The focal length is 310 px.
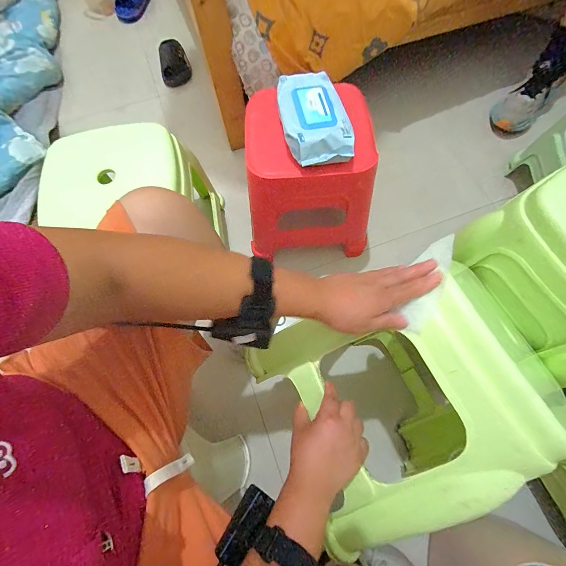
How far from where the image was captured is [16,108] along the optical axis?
106.2 centimetres

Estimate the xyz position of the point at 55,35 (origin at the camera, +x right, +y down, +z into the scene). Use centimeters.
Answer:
(-92.4, -100.9, 125.7)

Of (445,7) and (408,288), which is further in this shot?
(445,7)

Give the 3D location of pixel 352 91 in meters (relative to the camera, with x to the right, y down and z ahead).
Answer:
(0.146, -0.403, 0.647)

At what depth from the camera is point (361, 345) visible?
74.8cm

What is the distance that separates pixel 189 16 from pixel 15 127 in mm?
711

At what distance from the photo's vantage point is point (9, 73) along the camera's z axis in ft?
3.467

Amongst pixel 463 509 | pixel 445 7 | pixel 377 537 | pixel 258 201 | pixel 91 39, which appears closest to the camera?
pixel 463 509

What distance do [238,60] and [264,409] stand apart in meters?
0.833

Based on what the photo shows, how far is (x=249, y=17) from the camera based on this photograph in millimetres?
699

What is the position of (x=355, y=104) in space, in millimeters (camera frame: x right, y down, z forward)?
(150, -368, 634)

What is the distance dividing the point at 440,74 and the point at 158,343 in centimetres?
127.4

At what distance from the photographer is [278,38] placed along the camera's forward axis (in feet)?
2.310

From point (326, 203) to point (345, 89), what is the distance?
0.245 meters

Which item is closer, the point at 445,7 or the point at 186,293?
the point at 186,293

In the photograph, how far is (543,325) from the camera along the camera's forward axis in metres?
0.466

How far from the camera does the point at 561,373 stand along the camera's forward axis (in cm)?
47.5

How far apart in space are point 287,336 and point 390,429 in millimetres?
406

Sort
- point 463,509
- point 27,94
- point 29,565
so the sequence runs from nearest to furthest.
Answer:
point 29,565, point 463,509, point 27,94

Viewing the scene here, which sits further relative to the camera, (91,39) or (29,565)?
(91,39)

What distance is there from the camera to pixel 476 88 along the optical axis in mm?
1073

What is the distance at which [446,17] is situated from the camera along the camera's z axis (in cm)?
84.0

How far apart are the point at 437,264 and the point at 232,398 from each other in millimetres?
561
